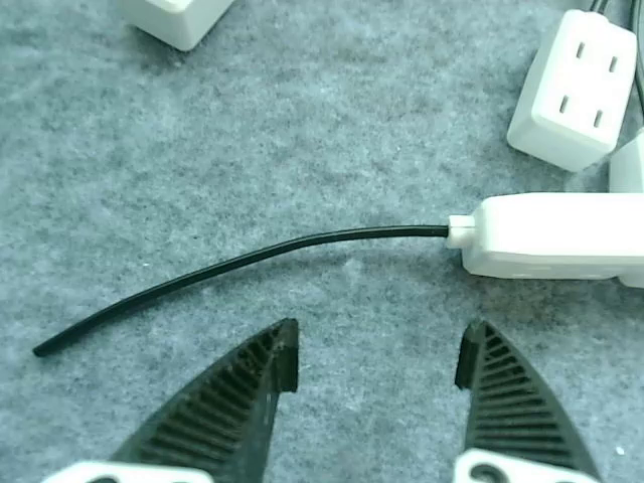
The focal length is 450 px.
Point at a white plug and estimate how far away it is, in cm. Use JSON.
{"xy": [533, 235], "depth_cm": 12.9}
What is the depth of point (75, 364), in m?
0.14
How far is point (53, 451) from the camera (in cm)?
13.3
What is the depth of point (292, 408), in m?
0.14
